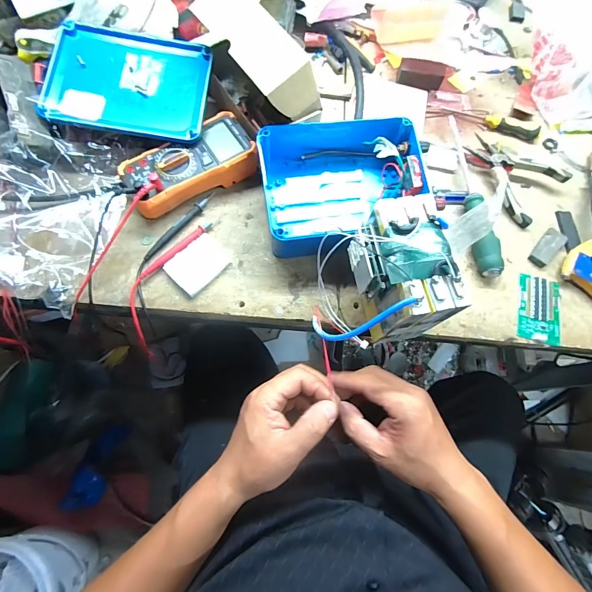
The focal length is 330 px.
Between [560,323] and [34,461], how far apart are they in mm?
1202

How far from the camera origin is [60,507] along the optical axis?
86.4 centimetres

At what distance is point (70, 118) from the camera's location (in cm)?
40.8

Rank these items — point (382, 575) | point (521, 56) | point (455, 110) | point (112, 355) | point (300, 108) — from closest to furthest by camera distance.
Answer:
point (382, 575) < point (300, 108) < point (455, 110) < point (521, 56) < point (112, 355)

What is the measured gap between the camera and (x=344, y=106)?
537 millimetres

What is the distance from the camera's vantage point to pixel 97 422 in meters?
0.977

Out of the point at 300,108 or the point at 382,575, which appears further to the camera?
the point at 300,108

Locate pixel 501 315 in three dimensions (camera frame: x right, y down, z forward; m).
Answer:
(0.264, 0.025, 0.425)

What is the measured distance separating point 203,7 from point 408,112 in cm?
32.4

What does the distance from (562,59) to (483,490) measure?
601 millimetres

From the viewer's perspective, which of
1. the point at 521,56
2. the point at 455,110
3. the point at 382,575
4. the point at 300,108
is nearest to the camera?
the point at 382,575

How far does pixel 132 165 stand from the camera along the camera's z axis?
1.398ft

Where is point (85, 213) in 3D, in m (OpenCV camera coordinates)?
(-0.277, -0.108, 0.435)

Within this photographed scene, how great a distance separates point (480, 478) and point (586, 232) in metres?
0.373

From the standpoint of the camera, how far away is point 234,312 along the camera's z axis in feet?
1.351

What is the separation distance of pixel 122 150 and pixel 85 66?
11.3cm

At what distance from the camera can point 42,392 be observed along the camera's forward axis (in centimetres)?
94.3

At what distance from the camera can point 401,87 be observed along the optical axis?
552 mm

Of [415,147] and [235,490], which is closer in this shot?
[235,490]

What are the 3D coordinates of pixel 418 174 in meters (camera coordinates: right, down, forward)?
(0.152, -0.151, 0.412)

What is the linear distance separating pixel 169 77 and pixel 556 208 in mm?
584

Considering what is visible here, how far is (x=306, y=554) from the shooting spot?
301mm

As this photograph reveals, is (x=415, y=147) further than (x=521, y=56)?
No
